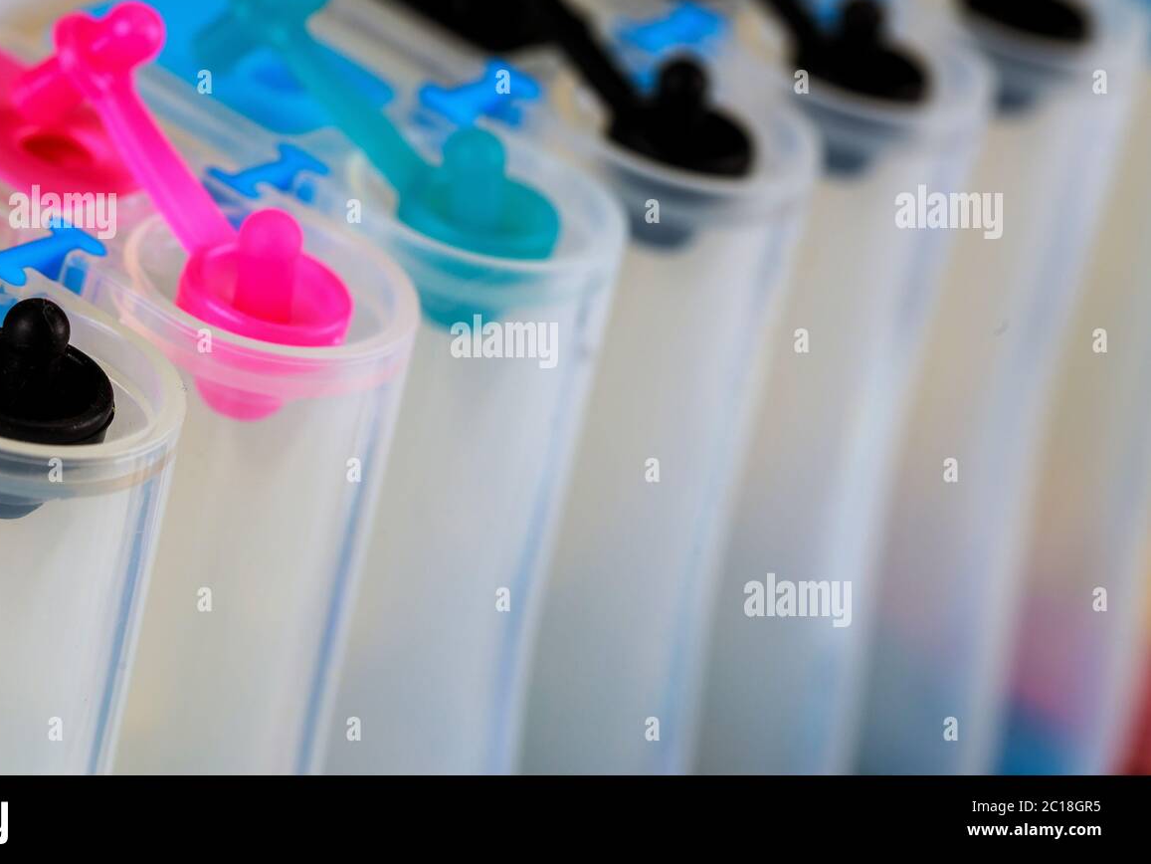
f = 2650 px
How far from the cyan ink tank lid near (415,182) is the pink rubber plug near (218,255)?
approximately 2.7 cm
How far from the camera would you say the pink rubber plug near (218,255) is?
approximately 24.2 cm
Looking at this photo, what's the depth of the cyan ink tank lid near (415,182)?
approximately 26.1 cm
